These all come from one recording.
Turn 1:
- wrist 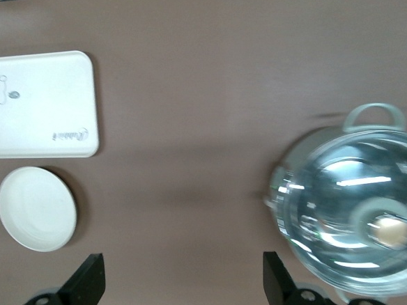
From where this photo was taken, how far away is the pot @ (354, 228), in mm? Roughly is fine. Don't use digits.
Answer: Three hundred forty-four millimetres.
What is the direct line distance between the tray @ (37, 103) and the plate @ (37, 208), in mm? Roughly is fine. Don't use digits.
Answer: Two hundred forty-five millimetres.
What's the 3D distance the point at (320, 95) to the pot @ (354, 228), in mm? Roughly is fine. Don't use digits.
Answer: Two hundred forty-five millimetres.
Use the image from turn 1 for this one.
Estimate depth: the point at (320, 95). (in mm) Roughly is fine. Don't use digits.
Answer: Four hundred eighty-six millimetres.
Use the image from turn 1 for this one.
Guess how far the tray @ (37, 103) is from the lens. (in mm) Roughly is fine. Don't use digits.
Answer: Five hundred eighty-nine millimetres.
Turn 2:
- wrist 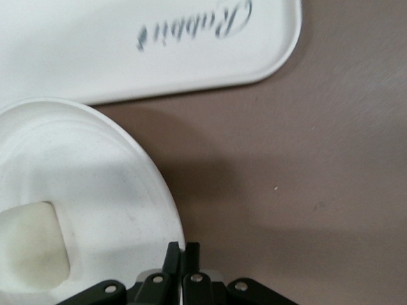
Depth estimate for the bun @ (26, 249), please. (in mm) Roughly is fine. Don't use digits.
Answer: One hundred seventy-three millimetres.
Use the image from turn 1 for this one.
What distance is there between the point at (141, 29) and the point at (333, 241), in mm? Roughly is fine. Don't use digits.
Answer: Five hundred fourteen millimetres.
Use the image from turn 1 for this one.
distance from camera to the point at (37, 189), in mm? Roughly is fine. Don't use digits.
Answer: Six hundred nineteen millimetres.
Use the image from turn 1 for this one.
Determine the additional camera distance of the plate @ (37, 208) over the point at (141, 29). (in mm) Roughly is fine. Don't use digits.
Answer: One hundred millimetres.
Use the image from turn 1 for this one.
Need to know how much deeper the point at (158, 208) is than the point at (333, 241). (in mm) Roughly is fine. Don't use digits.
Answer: One hundred forty-five millimetres.
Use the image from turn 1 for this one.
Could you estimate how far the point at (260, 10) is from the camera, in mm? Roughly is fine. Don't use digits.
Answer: Four hundred eighty-five millimetres.
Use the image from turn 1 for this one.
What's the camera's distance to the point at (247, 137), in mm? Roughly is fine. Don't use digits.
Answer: Five hundred twenty millimetres.
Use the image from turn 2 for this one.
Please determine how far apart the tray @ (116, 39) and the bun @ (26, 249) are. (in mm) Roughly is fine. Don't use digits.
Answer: One hundred sixty millimetres.
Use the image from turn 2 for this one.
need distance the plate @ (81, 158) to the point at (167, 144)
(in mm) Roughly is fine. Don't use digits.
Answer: Sixty-three millimetres.
